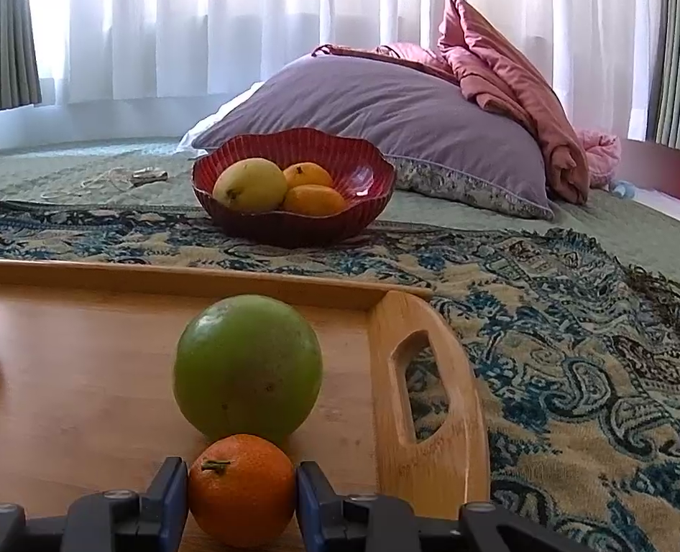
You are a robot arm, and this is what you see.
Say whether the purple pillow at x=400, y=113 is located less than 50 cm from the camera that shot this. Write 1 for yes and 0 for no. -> 0
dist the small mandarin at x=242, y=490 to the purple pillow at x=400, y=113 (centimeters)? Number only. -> 88.5
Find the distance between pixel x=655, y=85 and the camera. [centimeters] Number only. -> 147.4
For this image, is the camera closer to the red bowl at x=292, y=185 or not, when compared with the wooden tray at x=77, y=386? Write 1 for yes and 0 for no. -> 0
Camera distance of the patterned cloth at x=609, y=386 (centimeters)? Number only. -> 28.0
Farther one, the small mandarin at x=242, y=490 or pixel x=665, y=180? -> pixel x=665, y=180
